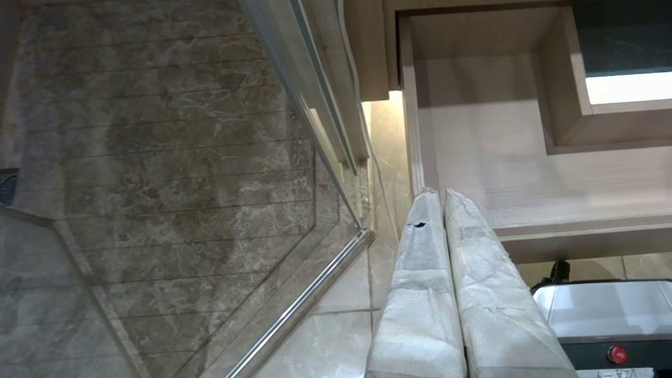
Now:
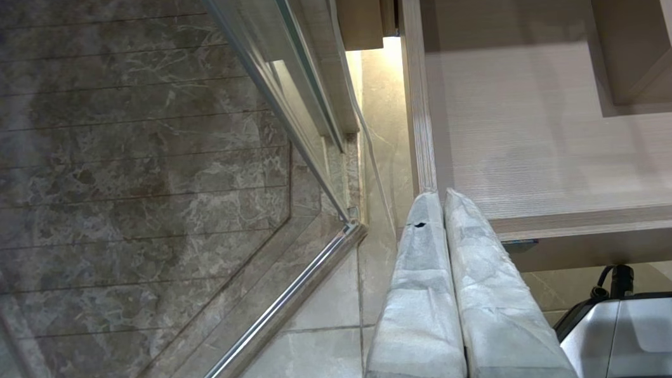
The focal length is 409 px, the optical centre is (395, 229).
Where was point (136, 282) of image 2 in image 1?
[195, 276]
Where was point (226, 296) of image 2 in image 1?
[266, 287]
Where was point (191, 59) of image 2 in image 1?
[233, 98]
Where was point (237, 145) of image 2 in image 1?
[272, 168]
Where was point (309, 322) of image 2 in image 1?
[331, 306]
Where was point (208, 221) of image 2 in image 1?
[250, 228]
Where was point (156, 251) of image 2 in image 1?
[210, 251]
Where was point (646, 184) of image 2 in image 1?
[577, 203]
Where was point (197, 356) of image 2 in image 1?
[245, 332]
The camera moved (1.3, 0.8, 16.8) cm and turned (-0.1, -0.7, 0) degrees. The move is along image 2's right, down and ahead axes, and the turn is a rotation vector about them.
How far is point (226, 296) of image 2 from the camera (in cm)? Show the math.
Match in image 1: (266, 287)
Lens distortion: small
With the camera's turn undone = (266, 287) rotated by (0.1, 0.7, 0) degrees = (272, 286)
Disparity in x = 272 - 226 = 46 px
Pixels from centre = 272 - 395 = -123 px
Depth = (focal length * move right - pixels from centre * move ahead) / disparity = (409 * 1.3 - (-123) * 16.8) / 46 = (531.7 - (-2066.4)) / 46 = 2598.1 / 46 = 56.5 cm
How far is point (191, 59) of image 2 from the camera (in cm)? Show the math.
Match in image 1: (233, 98)
Lens distortion: small
With the camera's turn undone = (233, 98) rotated by (0.1, 0.7, 0) degrees = (239, 98)
Disparity in x = 239 - 191 = 48 px
Pixels from centre = 239 - 395 = -156 px
Depth = (focal length * move right - pixels from centre * move ahead) / disparity = (409 * 1.3 - (-156) * 16.8) / 48 = (531.7 - (-2620.8)) / 48 = 3152.5 / 48 = 65.7 cm
